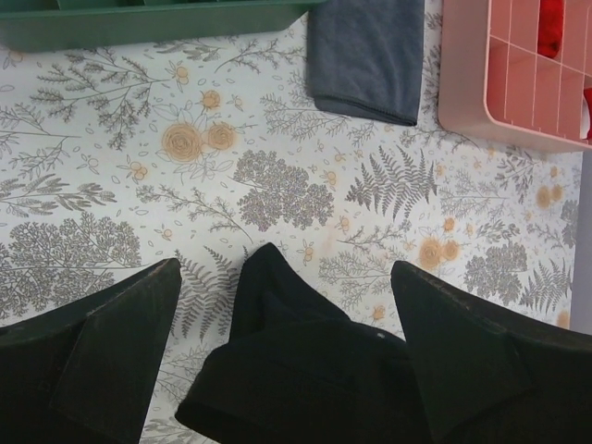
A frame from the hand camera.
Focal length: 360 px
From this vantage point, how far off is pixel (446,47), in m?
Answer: 0.50
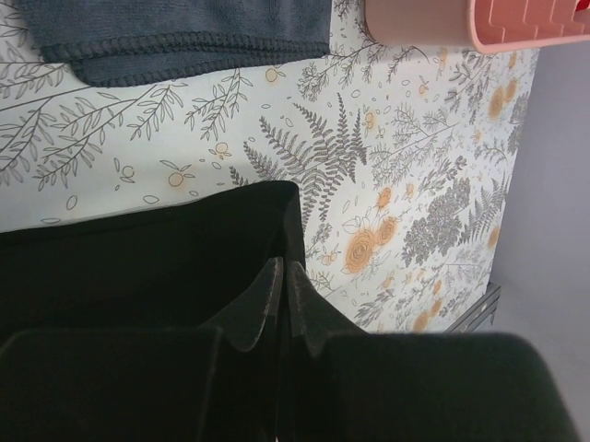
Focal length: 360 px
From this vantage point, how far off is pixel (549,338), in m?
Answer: 0.65
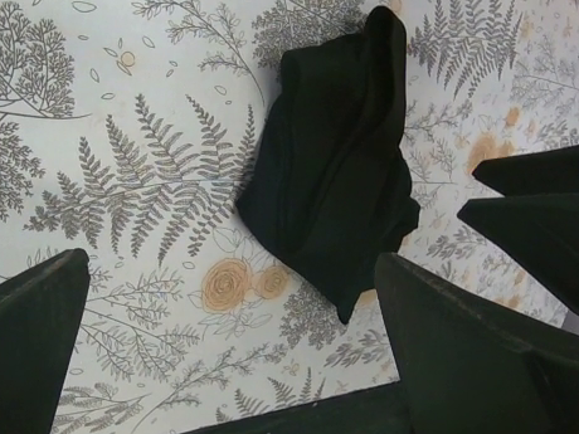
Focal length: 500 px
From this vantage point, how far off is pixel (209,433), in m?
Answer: 0.37
